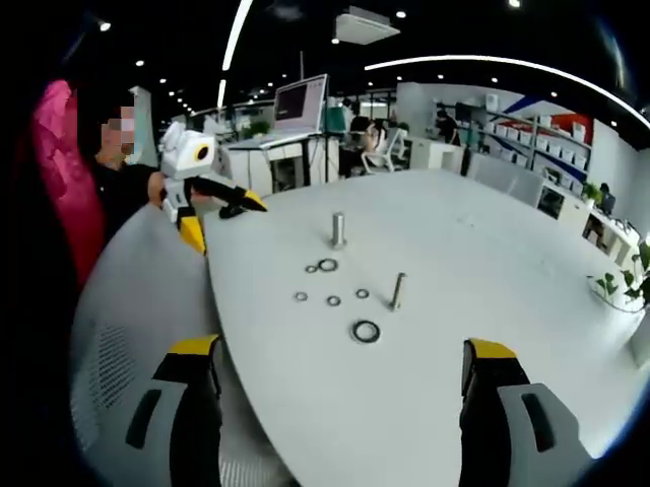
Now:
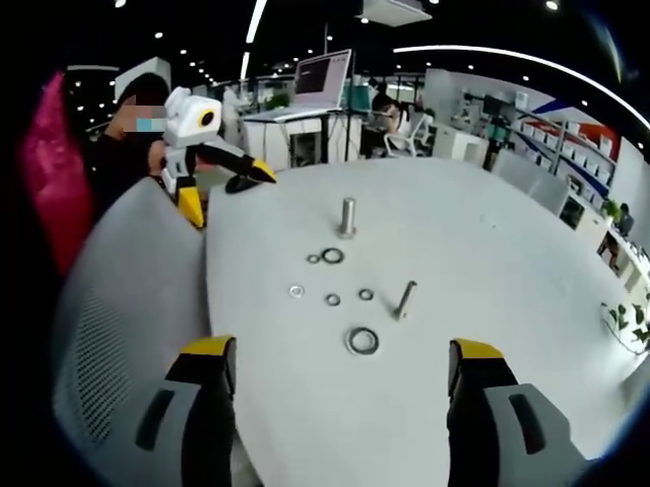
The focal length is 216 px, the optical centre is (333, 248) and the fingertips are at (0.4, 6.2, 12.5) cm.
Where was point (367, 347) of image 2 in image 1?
[370, 336]
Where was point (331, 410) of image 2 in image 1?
[345, 394]
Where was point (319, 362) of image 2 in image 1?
[328, 354]
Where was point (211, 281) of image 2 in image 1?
[219, 295]
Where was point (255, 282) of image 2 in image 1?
[260, 293]
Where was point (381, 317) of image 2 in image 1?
[378, 310]
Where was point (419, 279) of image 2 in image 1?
[408, 271]
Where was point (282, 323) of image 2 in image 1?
[291, 324]
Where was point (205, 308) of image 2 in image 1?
[217, 319]
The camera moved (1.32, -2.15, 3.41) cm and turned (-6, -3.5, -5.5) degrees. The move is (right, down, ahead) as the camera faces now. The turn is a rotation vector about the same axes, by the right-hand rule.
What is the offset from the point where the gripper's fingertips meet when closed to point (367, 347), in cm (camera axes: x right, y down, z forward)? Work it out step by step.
Match in image 1: (370, 336)
Lens distortion: small
Without the rotation = (370, 336) rotated by (6, 3.5, 5.5) degrees = (375, 315)
Disparity in y = 315 - 347 = -32 px
Pixels from centre = 315 - 248 = 67 px
Depth = (focal length * move down - pixels from centre * move ahead) / disparity = (216 * (-2.15) - 67 * 3.41) / (-32) = (-464.4 - 228.47) / (-32) = -692.87 / (-32) = 21.7 cm
Right of the camera: about 3.7 cm
Down from the camera: about 11.0 cm
From the fingertips = (right, down, depth) - fingertips = (3.7, 11.0, 21.7) - (0.4, 6.2, 12.5) = (3.3, 4.8, 9.2) cm
If I closed now, would that point be between the fingertips? no
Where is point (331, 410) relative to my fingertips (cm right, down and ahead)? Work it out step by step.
Match in image 1: (345, 394)
Lens distortion: too large to triangulate
Estimated depth: about 15.5 cm
Right of the camera: about -0.2 cm
Down from the camera: about 14.7 cm
From the fingertips = (right, down, depth) - fingertips = (-0.2, 14.7, 15.5) - (0.4, 6.2, 12.5) = (-0.6, 8.5, 3.0) cm
If I closed now, would that point be between the fingertips? no
